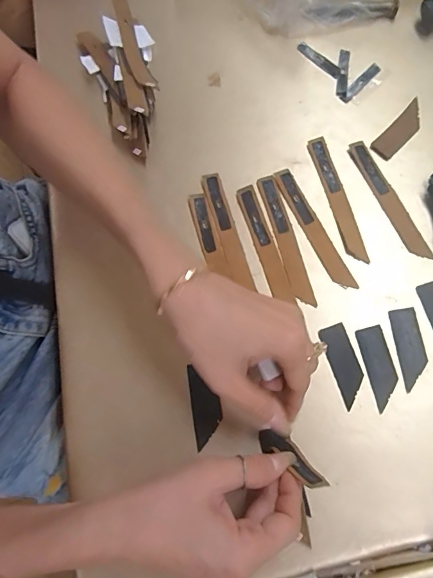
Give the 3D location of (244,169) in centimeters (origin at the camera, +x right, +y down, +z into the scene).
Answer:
(2.7, -11.0, 39.8)

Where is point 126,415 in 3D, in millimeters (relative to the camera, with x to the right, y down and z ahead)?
(-69, 98, 344)

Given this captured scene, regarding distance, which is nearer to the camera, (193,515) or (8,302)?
(193,515)

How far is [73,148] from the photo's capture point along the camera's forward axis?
317 millimetres

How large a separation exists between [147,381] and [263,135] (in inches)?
9.73

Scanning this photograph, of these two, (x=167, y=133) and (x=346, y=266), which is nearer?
(x=346, y=266)

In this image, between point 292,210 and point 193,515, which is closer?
point 193,515

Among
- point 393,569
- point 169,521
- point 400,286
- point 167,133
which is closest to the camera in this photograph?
point 169,521

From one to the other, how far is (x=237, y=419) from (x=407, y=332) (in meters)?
0.155

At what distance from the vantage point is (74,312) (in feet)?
1.241

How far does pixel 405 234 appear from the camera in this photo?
363mm

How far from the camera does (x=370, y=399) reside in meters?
0.328

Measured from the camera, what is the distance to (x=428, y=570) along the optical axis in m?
0.289

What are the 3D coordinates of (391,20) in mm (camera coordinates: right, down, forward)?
(182, -278, 431)

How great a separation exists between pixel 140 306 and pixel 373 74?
31.5 cm

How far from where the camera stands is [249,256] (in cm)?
37.4

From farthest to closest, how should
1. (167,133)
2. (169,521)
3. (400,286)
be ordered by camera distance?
(167,133)
(400,286)
(169,521)

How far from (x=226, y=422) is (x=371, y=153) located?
0.272m

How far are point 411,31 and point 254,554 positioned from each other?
0.487 m

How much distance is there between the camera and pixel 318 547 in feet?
0.994

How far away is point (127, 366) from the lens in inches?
14.17

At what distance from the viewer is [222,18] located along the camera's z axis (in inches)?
18.00

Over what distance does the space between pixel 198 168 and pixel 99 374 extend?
0.657 feet
